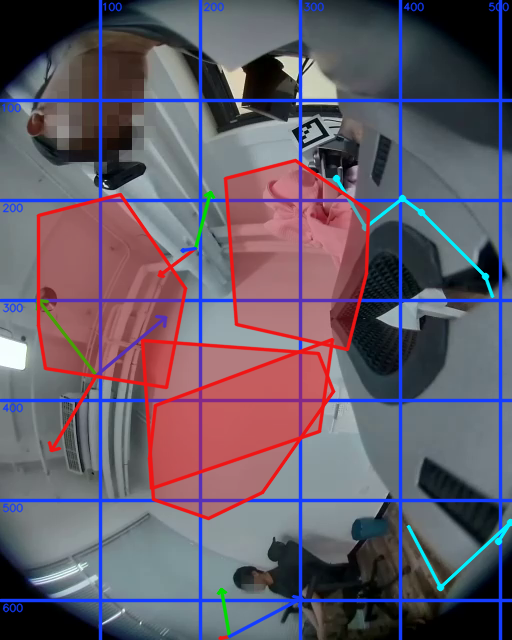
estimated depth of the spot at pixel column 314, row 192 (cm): 18.4
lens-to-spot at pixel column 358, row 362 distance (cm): 6.7
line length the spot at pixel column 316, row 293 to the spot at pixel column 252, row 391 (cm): 58.2
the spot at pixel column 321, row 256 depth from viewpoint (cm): 76.9
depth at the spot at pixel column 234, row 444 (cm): 65.0
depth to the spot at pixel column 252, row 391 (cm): 68.6
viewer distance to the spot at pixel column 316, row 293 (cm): 73.3
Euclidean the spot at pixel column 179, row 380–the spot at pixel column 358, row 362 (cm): 89.1
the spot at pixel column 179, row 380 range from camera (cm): 74.8
